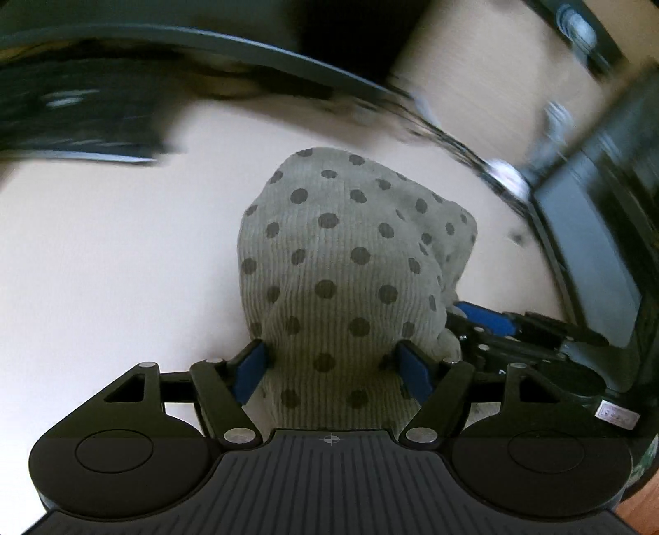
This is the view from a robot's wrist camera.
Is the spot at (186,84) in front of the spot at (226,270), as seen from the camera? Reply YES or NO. NO
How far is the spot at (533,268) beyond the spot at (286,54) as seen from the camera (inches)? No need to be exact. 8 inches.
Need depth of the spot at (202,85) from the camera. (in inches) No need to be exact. I'd estimate 11 inches.
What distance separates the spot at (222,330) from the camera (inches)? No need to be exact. Roughly 7 inches from the viewpoint.
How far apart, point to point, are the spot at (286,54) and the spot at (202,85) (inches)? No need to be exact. About 7 inches, straight-line.
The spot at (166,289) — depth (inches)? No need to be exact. Somewhere near 7 inches.
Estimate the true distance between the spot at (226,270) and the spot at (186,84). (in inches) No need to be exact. That's roughly 10 inches.
